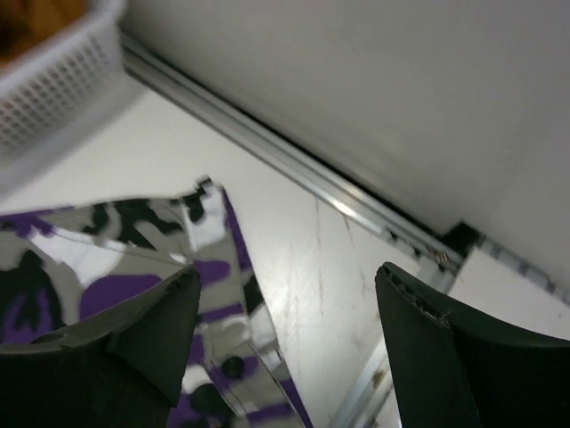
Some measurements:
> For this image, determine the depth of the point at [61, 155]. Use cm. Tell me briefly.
Maybe 39.7 cm.
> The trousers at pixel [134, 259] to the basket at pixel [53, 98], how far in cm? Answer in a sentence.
It's about 19.5 cm.
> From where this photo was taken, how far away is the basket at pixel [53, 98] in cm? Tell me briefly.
Roughly 35.7 cm from the viewpoint.
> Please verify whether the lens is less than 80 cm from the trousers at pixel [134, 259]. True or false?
True
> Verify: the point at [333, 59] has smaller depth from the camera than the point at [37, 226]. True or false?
True
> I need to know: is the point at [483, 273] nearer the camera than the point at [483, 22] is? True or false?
False
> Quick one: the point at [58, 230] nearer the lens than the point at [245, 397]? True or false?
False
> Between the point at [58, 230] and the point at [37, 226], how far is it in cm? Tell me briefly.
Somewhere around 2.3 cm.
